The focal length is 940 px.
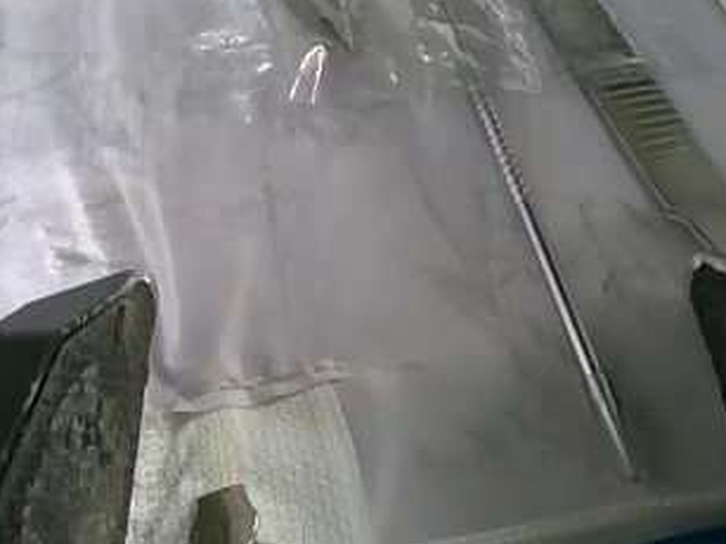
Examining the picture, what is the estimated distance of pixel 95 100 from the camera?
12.7 centimetres

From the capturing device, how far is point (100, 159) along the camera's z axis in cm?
12.0

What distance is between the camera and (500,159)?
11.9 cm

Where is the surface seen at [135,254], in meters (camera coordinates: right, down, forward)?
(-0.027, -0.002, 0.111)

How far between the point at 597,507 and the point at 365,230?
42mm

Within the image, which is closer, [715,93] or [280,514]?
[280,514]

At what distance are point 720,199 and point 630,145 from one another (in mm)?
13

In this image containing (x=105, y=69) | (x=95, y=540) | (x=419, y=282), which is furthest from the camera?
(x=105, y=69)

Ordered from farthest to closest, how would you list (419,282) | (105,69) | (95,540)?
(105,69), (419,282), (95,540)

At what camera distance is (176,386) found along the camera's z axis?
0.328 feet

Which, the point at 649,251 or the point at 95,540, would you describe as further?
the point at 649,251

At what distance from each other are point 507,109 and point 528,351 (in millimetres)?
38

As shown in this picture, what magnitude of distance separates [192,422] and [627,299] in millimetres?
50

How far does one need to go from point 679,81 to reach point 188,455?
0.08m

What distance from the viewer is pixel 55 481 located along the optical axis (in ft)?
0.24

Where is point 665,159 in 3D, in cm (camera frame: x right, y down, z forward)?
(3.8, -1.4, 11.9)

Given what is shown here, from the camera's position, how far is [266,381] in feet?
0.33

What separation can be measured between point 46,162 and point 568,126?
6.9 cm

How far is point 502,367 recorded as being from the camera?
0.330 feet

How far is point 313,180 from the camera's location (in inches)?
4.64

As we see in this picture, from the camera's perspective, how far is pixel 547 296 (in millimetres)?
106

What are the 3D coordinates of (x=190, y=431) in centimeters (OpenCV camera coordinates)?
(-1.8, 1.6, 9.7)
